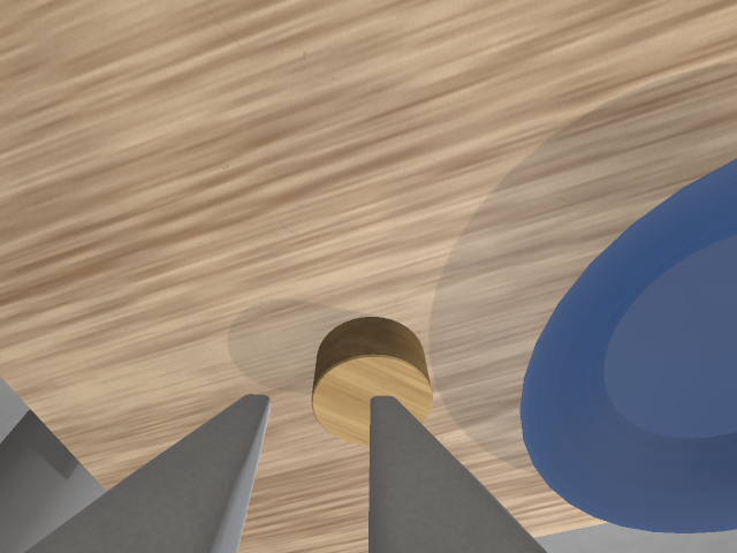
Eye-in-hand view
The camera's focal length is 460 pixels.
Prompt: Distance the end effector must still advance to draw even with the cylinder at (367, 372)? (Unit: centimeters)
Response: roughly 5.3 cm

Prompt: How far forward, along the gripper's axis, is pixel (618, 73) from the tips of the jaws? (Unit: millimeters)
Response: roughly 79 mm

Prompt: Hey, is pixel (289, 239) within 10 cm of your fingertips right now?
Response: yes

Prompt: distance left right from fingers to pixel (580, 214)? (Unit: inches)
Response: 3.1 in right

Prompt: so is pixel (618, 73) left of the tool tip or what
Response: no

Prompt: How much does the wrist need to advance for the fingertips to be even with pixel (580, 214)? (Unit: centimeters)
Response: roughly 7.9 cm

